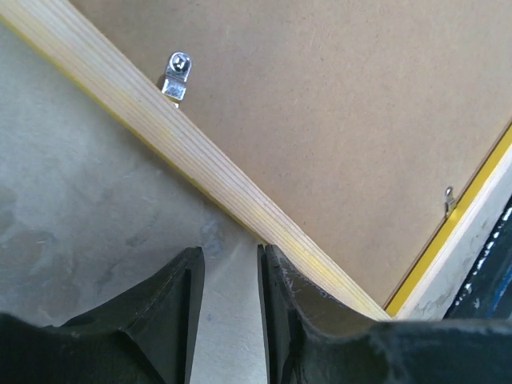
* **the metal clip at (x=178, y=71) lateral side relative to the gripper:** Left
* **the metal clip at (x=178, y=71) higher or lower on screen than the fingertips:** Higher
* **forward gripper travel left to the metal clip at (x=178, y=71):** 0.04m
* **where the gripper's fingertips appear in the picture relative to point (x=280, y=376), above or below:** Above
